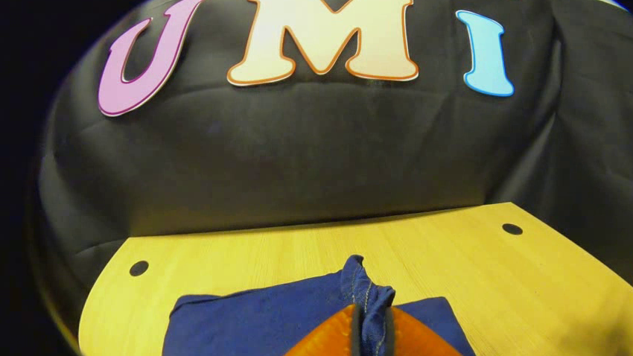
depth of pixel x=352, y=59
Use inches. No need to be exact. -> ~15 in.
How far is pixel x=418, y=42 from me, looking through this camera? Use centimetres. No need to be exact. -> ~36 cm.
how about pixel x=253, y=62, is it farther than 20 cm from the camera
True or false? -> True.
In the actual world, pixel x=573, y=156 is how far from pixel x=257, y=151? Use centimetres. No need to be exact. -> ~89 cm.
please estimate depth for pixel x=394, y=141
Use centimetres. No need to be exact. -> ~44 cm.
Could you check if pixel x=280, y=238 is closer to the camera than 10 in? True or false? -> False.
